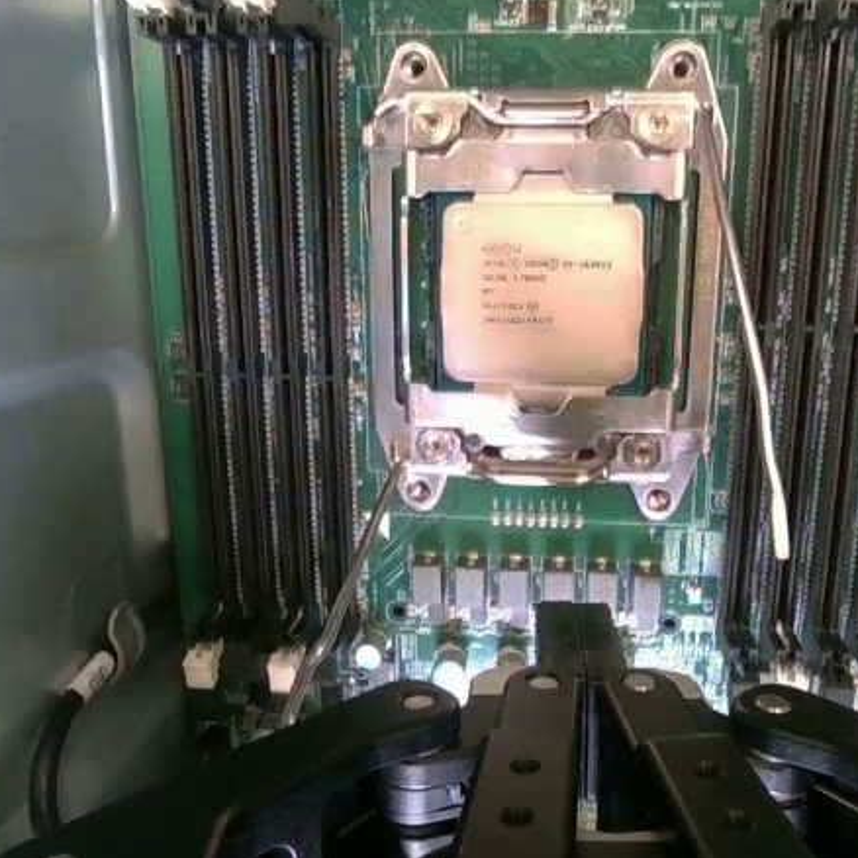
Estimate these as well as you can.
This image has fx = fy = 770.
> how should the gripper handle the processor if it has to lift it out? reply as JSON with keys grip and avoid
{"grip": "hold it lightly by its edges and lift straight up once the retention frame is open", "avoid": "touching the contacts underneath or bumping the socket pins"}
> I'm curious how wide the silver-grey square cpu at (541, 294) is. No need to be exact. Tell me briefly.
Around 0.04 metres across.
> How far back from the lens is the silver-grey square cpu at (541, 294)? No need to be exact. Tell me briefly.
0.16 metres, roughly.
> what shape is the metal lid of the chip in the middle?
roughly square, rounded corners
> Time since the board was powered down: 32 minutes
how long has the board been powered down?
It has been powered down for 32 minutes.
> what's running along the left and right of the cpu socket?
long dark memory slots
